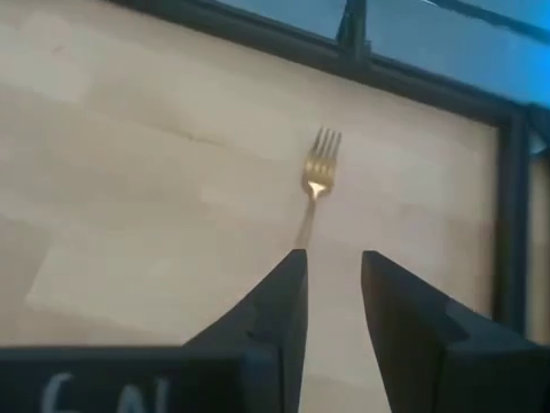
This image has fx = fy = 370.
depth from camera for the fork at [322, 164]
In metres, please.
~0.294 m
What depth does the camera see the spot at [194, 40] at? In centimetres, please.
~32.1 cm
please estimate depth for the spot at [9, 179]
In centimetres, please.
~26.9 cm
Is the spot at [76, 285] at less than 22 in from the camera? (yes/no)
yes
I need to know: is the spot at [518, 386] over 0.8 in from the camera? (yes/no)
yes
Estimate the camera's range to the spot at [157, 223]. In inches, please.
~10.5 in
